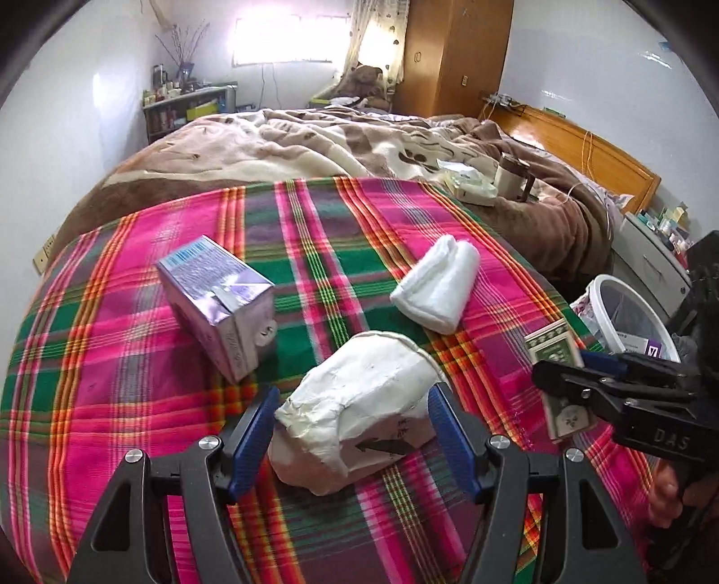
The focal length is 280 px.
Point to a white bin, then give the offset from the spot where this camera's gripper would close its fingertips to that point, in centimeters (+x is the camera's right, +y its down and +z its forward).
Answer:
[584, 306], offset (32.1, -4.7, 16.0)

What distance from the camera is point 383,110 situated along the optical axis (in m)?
1.859

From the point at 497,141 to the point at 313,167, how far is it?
1.095 metres

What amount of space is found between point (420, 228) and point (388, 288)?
111 mm

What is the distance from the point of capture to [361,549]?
9.2 cm

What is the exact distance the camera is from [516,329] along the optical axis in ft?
0.640

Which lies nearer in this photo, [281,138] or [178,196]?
[178,196]

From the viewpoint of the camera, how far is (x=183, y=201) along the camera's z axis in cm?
26.5

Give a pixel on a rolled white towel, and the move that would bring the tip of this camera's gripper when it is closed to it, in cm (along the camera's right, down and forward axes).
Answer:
(438, 292), offset (5.6, -5.0, 5.2)

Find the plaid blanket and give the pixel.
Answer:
(113,404)

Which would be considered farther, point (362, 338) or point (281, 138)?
point (281, 138)

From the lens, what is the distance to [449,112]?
5.056ft

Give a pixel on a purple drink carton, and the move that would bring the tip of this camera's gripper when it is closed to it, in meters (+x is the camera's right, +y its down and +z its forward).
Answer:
(220,306), offset (-0.058, -0.039, -0.021)

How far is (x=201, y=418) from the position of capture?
124 millimetres

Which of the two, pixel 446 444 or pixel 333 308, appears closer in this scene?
pixel 446 444

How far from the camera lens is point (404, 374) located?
0.123 meters

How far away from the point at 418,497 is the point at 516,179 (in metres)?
0.763

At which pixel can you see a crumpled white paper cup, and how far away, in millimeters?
[360,418], 102 millimeters

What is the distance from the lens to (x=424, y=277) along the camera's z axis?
190 millimetres

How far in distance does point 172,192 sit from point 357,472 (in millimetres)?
508

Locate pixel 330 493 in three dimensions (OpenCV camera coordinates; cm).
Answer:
(-1.2, 8.0, 10.6)

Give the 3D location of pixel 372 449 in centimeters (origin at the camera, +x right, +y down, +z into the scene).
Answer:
(0.7, 5.8, 11.0)
